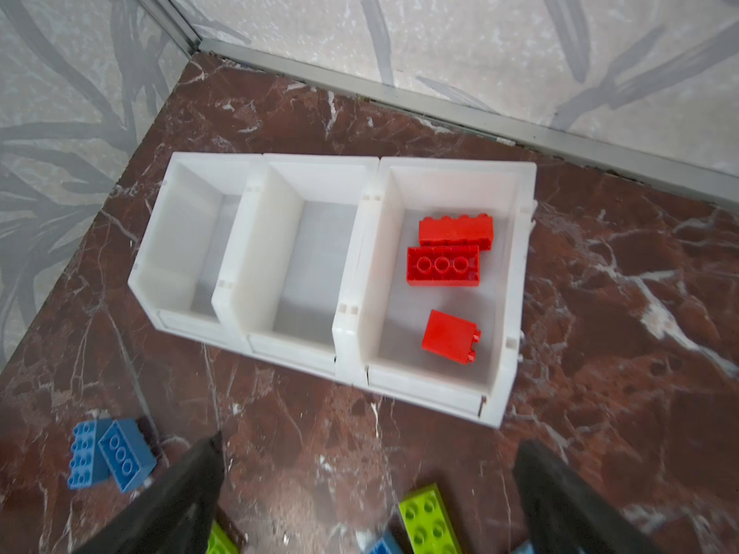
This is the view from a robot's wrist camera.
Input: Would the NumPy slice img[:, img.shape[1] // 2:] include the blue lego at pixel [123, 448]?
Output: no
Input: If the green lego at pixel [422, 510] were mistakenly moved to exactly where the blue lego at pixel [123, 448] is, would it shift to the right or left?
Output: left
